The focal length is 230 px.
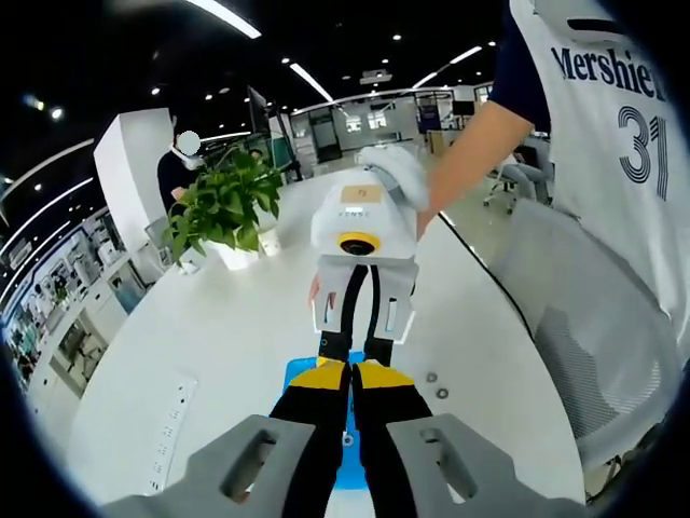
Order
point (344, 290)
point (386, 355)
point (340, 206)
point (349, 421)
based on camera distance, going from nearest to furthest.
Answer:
point (340, 206), point (386, 355), point (344, 290), point (349, 421)

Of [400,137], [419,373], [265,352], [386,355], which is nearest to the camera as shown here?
[386,355]

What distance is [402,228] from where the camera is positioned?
0.142 metres

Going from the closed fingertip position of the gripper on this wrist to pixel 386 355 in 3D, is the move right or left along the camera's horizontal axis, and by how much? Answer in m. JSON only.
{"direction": "right", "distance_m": 0.027}

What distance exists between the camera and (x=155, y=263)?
195.7 centimetres

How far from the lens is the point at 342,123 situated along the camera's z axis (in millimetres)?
5068

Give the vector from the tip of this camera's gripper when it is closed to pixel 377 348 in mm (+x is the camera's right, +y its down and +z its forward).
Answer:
(20, 11, 52)

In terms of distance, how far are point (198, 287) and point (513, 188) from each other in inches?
116.94

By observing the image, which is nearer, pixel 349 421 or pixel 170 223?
pixel 349 421

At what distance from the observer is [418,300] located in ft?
1.257

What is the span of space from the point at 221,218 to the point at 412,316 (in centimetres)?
52.4

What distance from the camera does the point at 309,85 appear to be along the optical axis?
3.908 metres

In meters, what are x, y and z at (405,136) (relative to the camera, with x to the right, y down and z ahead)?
(1.508, -3.210, 5.182)

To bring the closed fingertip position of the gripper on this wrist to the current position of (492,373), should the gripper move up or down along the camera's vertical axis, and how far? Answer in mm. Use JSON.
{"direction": "down", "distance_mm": 93}

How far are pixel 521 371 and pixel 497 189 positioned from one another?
326.8 cm

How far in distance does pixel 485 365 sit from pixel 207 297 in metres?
0.665

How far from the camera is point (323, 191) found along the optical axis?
119.9 cm

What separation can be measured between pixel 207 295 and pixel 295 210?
58.5 cm

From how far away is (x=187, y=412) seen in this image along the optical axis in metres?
0.249

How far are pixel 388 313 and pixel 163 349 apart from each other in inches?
22.37

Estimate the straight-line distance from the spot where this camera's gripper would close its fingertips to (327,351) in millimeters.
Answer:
65

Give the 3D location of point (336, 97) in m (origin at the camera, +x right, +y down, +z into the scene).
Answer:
(-0.285, -4.129, 4.734)

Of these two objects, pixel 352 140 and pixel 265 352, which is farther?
pixel 352 140

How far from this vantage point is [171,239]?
0.472 meters

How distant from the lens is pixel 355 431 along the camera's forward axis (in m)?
0.214

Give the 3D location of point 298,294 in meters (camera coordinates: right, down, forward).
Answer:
(-0.108, 0.074, 0.480)
